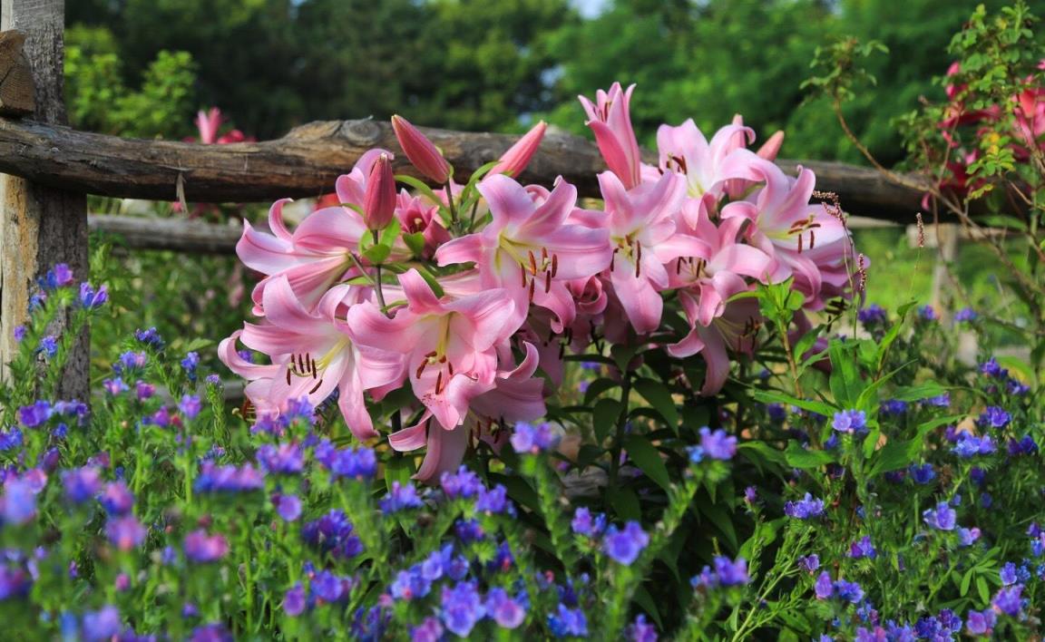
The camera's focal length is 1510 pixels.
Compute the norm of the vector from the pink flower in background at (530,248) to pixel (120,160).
0.58 meters

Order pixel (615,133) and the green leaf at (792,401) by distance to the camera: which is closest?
The green leaf at (792,401) is nearer.

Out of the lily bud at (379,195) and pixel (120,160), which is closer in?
The lily bud at (379,195) is nearer the lens.

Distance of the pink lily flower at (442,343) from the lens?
Around 1.56 meters.

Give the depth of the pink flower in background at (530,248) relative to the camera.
Roughly 1.59 meters.

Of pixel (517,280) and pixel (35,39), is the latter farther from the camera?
Yes.

